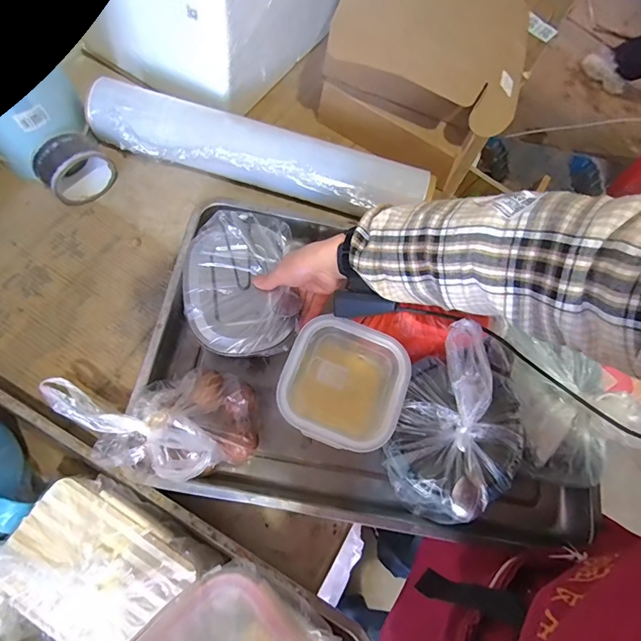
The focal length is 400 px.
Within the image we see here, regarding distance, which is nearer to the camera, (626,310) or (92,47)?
(626,310)

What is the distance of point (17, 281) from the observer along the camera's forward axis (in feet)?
1.799

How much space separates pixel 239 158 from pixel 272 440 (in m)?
0.395

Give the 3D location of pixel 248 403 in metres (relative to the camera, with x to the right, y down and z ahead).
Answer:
(-0.085, 0.099, 0.476)

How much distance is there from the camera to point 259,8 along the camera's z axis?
580 millimetres

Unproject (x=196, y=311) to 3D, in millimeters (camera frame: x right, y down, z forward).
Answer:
(-154, -11, 497)

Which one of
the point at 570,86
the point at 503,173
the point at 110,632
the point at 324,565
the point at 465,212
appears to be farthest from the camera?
the point at 570,86

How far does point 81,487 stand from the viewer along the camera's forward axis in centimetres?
41.6

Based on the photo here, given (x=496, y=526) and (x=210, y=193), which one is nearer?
(x=496, y=526)

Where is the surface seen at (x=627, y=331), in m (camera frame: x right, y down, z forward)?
(0.190, 0.007, 0.249)

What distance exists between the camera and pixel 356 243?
1.280ft

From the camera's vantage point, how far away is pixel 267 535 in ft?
1.572

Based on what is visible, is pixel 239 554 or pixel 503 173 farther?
pixel 503 173

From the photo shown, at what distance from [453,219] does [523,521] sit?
1.353 ft

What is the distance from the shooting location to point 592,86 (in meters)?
1.991

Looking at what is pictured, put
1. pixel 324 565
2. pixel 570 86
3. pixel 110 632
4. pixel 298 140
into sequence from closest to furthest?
pixel 110 632, pixel 324 565, pixel 298 140, pixel 570 86

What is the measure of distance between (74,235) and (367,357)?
0.454 meters

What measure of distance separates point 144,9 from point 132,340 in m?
0.464

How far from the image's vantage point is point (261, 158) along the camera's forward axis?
57.3 centimetres

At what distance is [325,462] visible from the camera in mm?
519

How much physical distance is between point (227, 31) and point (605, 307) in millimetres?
573

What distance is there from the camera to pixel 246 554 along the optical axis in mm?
432

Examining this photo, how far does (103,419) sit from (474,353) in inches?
14.94
